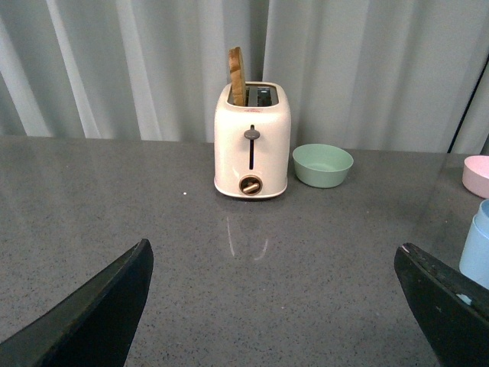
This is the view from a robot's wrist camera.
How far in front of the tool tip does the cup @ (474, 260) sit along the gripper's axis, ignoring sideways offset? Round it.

21 centimetres

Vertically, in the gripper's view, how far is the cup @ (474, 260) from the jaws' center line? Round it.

down: 20 centimetres

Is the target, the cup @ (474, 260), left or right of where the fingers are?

right

